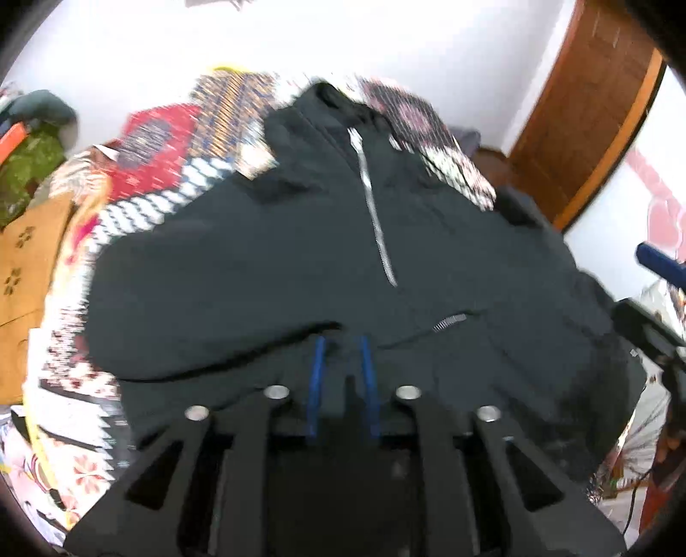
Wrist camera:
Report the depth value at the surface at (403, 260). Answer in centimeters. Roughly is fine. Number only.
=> 28
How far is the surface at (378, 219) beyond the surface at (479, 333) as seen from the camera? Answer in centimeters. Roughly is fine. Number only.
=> 6
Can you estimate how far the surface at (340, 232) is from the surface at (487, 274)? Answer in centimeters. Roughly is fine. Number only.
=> 18
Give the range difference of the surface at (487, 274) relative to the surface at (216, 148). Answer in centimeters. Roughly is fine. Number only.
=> -6
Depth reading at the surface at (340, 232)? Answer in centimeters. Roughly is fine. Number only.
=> 27
